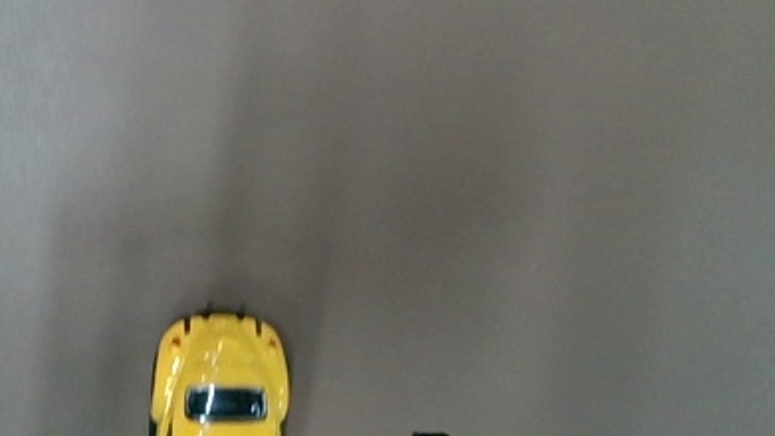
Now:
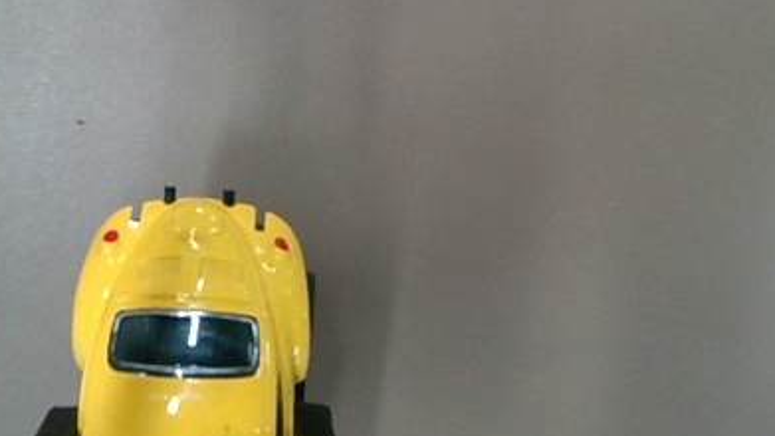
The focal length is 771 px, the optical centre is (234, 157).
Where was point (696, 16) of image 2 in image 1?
[617, 81]
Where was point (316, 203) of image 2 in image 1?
[236, 268]
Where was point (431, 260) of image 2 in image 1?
[351, 323]
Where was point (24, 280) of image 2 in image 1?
out of view
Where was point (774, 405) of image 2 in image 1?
out of view
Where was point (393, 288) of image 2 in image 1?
[314, 350]
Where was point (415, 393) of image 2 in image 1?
out of view
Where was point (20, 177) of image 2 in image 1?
out of view
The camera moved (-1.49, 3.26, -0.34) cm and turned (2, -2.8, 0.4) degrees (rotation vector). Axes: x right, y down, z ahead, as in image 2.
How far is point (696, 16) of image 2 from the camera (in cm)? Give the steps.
In image 1: (617, 81)
Lens distortion: small
Without the rotation = (617, 81) rotated by (-2, 2.8, -0.4) degrees = (664, 104)
Disparity in y = 104 - 16 = 88 px
Pixels from centre = 104 - 157 = -53 px
Depth = (focal length * move down - pixels from centre * move ahead) / disparity = (771 * 3.26 - (-53) * (-0.34)) / 88 = (2513.46 - 18.02) / 88 = 2495.44 / 88 = 28.4 cm
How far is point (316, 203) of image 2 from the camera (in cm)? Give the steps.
In image 1: (236, 268)
Lens distortion: small
Without the rotation = (236, 268) rotated by (-2, 2.8, -0.4) degrees = (275, 296)
Disparity in y = 296 - 203 = 93 px
Pixels from centre = 296 - 157 = 139 px
Depth = (focal length * move down - pixels from centre * move ahead) / disparity = (771 * 3.26 - 139 * (-0.34)) / 93 = (2513.46 - (-47.26)) / 93 = 2560.72 / 93 = 27.5 cm
